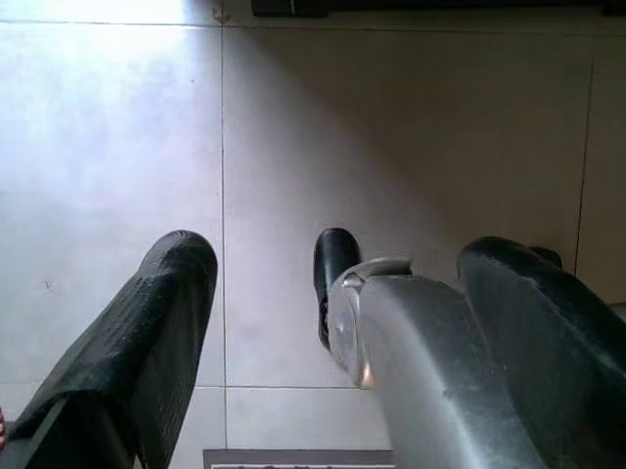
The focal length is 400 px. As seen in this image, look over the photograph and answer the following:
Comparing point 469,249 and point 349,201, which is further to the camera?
point 349,201

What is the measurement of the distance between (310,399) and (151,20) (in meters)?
0.636

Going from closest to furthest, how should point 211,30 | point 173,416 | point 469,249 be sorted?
point 173,416, point 469,249, point 211,30

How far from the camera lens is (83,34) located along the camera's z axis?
0.581 metres

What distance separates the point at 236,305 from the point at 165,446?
1.972 ft

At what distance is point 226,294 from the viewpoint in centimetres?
65.1

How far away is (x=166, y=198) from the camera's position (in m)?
0.613

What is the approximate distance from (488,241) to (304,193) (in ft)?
1.747

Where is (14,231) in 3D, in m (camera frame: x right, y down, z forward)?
(-0.468, -0.004, 0.613)

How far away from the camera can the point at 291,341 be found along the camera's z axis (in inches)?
25.96

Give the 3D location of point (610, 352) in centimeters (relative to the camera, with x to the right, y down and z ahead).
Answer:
(4.3, 1.8, 5.8)

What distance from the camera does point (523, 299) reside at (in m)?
0.074

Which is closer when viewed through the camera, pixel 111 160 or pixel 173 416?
pixel 173 416

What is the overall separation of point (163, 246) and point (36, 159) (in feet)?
2.145

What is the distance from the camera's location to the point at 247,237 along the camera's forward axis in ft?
2.085

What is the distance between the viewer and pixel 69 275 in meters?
0.626

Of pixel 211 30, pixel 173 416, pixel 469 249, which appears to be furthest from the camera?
pixel 211 30

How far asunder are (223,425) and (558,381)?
0.701 metres

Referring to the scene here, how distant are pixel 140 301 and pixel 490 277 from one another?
0.071 metres

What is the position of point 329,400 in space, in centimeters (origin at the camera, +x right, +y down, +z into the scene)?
(2.1, 27.7, 66.1)

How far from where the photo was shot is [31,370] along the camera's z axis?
0.648 metres

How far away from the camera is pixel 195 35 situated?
1.912 ft
